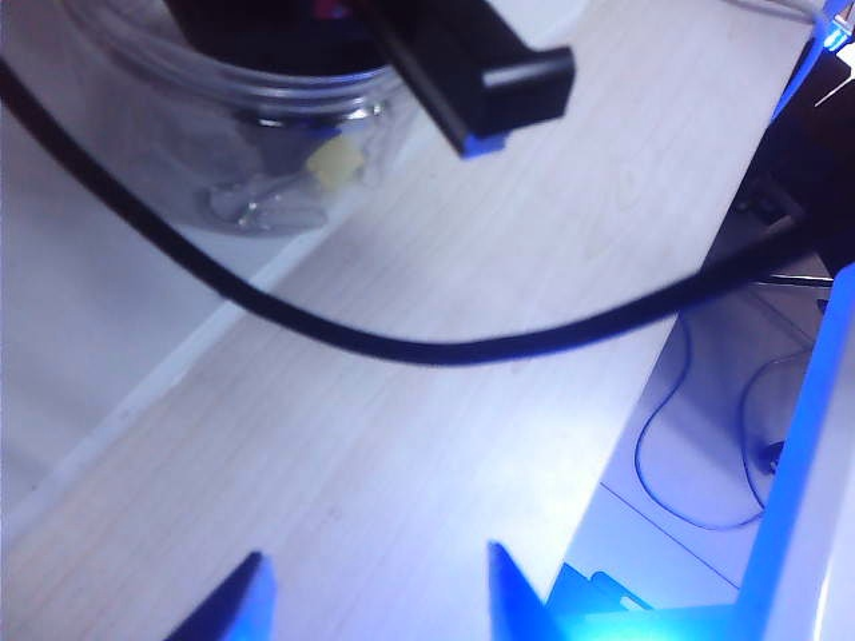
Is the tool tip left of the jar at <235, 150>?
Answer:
no
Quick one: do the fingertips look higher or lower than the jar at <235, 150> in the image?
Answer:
lower
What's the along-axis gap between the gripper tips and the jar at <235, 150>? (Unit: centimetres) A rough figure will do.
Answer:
~11 cm
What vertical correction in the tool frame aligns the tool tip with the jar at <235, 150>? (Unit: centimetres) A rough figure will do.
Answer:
4 cm up
